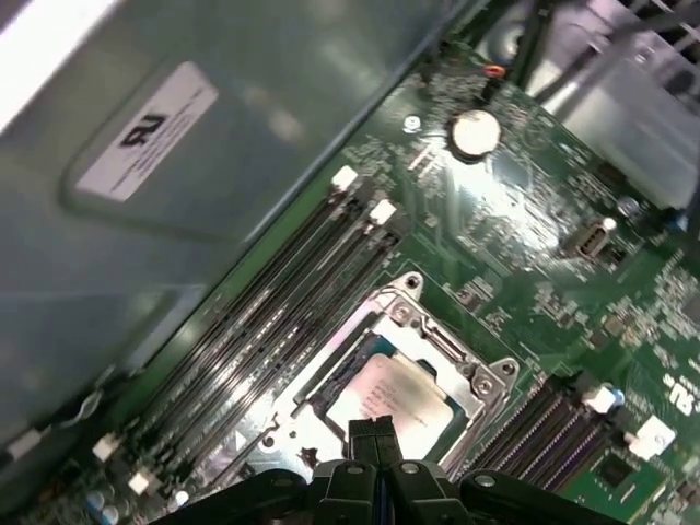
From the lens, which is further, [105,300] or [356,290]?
[356,290]

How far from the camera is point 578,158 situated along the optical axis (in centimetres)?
18.9

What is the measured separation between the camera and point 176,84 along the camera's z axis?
0.255 ft

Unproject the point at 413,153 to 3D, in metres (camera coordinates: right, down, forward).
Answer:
(0.029, -0.050, 0.191)

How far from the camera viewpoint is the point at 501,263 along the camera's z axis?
189 mm

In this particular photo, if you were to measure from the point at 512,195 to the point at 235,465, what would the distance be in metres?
0.170

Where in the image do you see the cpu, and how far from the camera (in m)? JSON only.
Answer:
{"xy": [401, 399], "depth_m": 0.181}

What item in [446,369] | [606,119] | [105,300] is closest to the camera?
[105,300]

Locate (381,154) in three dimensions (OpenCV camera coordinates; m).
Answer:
(0.015, -0.050, 0.192)

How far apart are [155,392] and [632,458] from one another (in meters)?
0.198

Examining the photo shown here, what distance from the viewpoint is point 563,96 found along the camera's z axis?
20.5 centimetres

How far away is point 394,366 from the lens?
0.181 metres

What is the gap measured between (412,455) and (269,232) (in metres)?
0.113

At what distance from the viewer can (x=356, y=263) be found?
0.618 ft

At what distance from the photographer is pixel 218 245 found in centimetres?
16.3

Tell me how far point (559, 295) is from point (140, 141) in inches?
6.81

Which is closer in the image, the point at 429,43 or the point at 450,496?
the point at 450,496

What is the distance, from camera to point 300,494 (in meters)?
0.100
